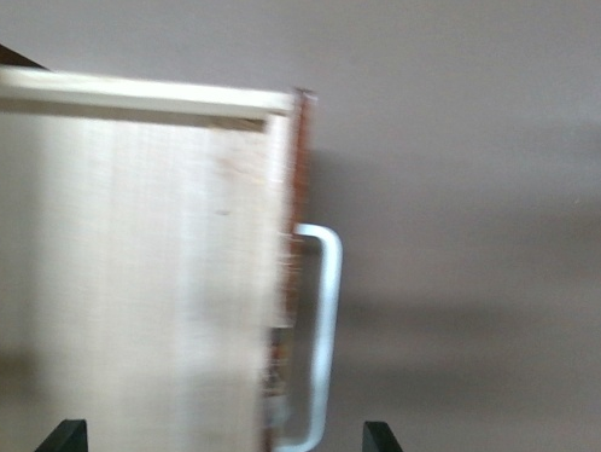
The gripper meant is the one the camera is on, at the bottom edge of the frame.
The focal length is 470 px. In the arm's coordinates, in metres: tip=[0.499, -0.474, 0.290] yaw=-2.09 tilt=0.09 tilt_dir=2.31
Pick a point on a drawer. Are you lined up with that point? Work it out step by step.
Drawer: at (126, 311)
Where the gripper would land: (248, 298)
Gap right in the picture ≈ -0.092 m
Gap up in the picture ≈ -0.010 m
Picture right, in the arm's axes = (cos(yaw), sin(yaw)) = (cos(-2.09), sin(-2.09)) = (-0.496, -0.868)
Picture up, in the arm's axes = (-sin(yaw), cos(yaw)) = (0.868, -0.496)
Move = gap right × picture right + gap up × picture up = -0.092 × (-0.496, -0.868) + (-0.010) × (0.868, -0.496) = (0.037, 0.085) m
New position = tip + move = (0.499, -0.474) + (0.037, 0.085) = (0.536, -0.389) m
Distance to move = √(0.037² + 0.085²) = 0.093 m
Lined up (within 0.02 m)? 0.093 ≥ 0.02, so no
